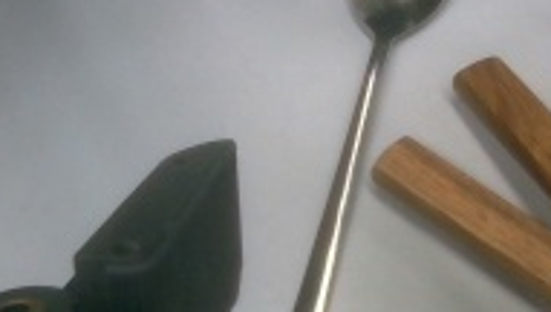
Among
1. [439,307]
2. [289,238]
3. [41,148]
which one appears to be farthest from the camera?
[41,148]

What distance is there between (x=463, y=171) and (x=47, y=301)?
0.118 m

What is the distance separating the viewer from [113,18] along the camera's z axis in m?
0.244

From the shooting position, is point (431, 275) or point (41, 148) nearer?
point (431, 275)

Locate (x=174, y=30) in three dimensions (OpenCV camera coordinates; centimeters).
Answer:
(-3.5, -4.5, 23.3)

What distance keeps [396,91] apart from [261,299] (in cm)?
7.5

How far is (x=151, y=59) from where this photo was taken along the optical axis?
0.748 ft

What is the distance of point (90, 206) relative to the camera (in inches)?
7.91

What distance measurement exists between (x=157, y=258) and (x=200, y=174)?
0.021 m

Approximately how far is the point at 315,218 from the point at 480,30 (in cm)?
8.3

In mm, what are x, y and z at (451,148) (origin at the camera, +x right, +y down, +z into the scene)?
(51, -2, 178)

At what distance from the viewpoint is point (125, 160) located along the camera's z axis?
0.207 m

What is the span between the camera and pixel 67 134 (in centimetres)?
21.9

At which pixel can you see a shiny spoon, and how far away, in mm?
[338,183], 181 mm

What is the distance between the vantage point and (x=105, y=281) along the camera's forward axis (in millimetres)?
69

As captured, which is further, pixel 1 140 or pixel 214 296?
pixel 1 140

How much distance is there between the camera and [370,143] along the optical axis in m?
0.186

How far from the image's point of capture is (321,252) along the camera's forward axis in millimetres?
172
